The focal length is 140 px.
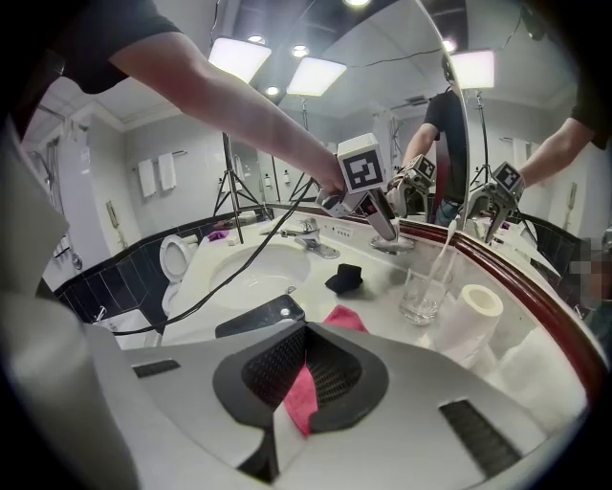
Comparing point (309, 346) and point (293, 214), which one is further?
point (293, 214)

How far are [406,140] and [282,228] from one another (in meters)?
2.290

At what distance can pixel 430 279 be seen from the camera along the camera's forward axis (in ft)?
0.695

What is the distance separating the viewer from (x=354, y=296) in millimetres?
301

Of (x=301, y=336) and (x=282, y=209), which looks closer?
(x=301, y=336)

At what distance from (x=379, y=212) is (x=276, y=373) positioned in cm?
27.2

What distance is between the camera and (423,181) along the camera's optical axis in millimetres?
334

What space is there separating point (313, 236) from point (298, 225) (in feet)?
1.109

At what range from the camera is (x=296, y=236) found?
1.726ft

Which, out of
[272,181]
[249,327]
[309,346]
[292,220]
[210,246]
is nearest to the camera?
[309,346]

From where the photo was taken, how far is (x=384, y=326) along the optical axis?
218 millimetres

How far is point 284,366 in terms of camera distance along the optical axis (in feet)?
0.230

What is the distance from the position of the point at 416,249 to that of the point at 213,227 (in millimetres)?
1615

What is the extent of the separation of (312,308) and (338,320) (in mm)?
77

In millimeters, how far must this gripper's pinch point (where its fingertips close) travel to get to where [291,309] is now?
175

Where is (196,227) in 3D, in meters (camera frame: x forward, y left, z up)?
(1.272, 1.177, 0.229)

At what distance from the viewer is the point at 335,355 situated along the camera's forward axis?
66 millimetres

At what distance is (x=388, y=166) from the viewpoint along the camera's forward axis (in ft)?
5.877

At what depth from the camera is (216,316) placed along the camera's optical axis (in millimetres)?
270

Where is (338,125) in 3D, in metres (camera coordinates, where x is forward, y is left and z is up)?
(1.759, -0.449, 1.862)

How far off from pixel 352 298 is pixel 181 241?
1542mm

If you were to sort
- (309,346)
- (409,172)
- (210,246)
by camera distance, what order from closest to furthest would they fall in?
(309,346) → (409,172) → (210,246)

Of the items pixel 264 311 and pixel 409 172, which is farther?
pixel 409 172

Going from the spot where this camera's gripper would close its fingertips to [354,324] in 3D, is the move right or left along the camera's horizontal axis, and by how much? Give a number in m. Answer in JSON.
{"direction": "right", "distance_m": 0.076}

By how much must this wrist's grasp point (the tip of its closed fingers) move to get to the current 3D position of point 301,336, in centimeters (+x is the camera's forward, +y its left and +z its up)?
(-1.2, -0.2, -1.0)

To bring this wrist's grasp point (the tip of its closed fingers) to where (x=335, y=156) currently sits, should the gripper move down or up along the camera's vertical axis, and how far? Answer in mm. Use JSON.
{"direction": "up", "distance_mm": 226}

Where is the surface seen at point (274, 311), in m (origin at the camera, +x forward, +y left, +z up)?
(0.265, 0.067, -0.122)
